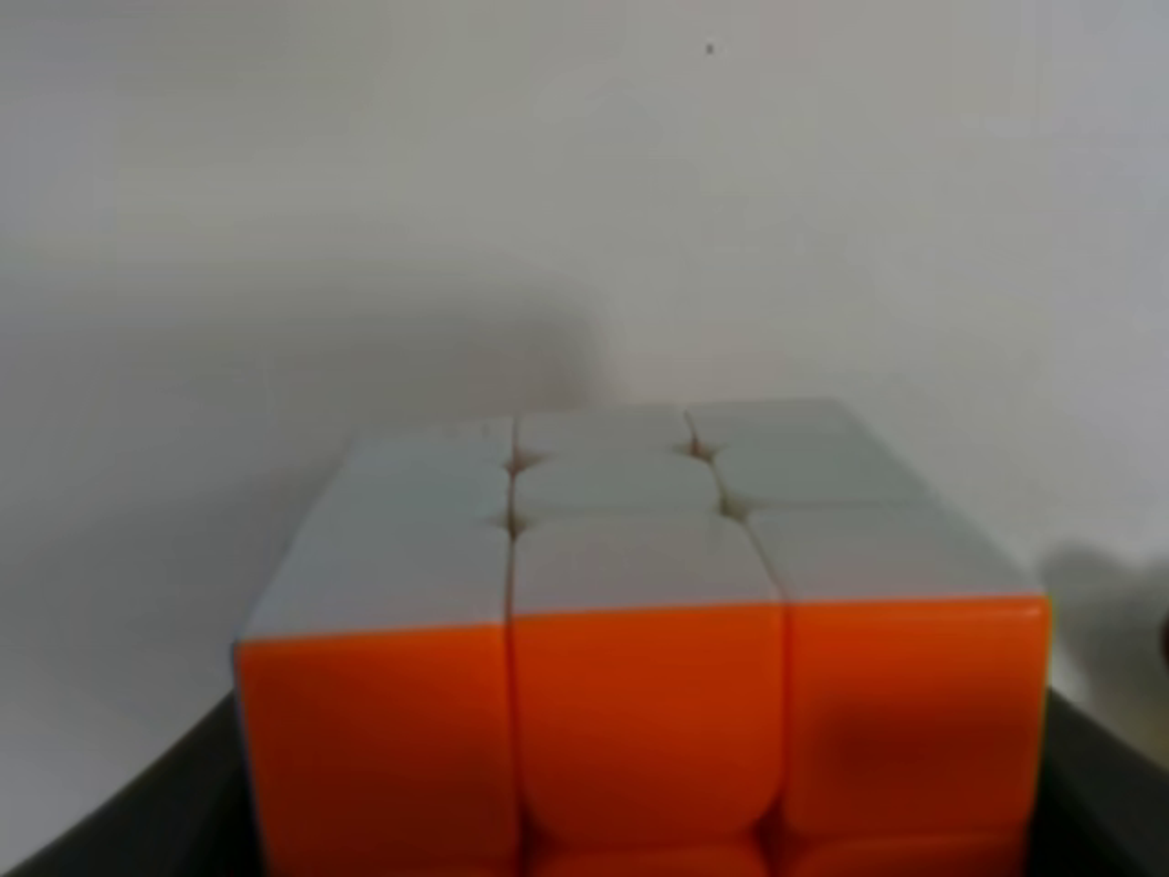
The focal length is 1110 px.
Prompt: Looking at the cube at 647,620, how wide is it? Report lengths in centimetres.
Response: About 1.8 centimetres

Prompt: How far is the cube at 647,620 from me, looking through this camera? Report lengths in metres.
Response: About 0.073 metres

